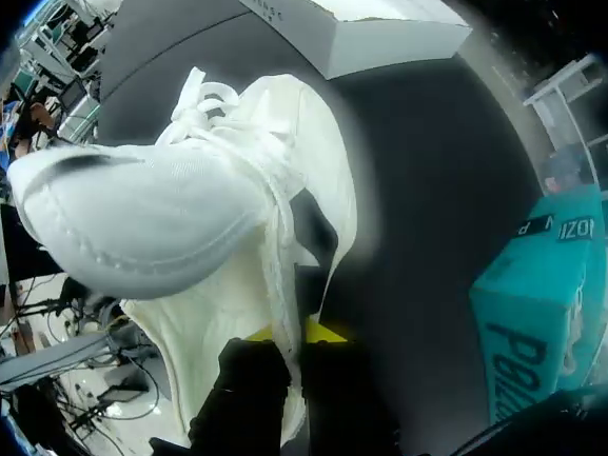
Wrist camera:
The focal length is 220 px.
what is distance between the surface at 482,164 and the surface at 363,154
19 centimetres.
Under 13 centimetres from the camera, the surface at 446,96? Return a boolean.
False
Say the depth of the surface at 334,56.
20 centimetres.
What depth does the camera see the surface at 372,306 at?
22 centimetres.
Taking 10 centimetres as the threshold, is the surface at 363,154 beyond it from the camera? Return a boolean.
True
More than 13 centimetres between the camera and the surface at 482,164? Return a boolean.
True
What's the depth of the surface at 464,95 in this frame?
25 centimetres.
